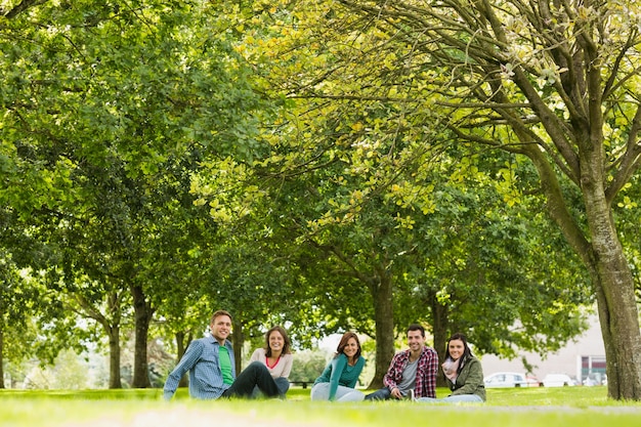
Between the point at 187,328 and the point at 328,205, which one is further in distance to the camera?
the point at 187,328

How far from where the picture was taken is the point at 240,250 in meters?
25.0

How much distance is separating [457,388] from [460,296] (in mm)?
21900

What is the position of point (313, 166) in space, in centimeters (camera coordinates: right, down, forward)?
(-11, -78, 1529)

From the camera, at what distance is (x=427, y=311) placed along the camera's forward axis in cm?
3803

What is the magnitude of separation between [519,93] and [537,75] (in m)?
2.71

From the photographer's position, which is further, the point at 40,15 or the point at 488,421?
the point at 40,15

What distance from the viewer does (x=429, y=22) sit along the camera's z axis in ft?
49.5

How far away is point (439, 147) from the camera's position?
14945mm

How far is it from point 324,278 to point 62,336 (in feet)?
52.1

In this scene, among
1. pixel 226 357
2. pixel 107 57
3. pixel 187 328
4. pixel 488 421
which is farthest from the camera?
pixel 187 328

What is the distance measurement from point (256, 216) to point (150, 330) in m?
25.6

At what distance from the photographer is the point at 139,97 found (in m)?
16.5

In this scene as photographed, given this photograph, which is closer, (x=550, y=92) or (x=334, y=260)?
(x=550, y=92)

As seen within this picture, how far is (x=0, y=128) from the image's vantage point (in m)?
18.3

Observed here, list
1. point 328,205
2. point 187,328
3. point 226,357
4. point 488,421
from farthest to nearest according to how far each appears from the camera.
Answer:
point 187,328, point 328,205, point 226,357, point 488,421

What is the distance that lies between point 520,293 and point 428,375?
16.3 metres

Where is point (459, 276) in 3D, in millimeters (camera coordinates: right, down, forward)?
(4300, 1967, 28781)

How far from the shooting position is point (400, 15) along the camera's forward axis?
43.9 feet

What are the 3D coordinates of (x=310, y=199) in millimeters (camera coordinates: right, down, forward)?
(-236, -348, 22547)

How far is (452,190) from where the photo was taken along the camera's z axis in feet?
69.2

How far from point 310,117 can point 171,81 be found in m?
3.09

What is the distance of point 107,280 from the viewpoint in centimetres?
2778
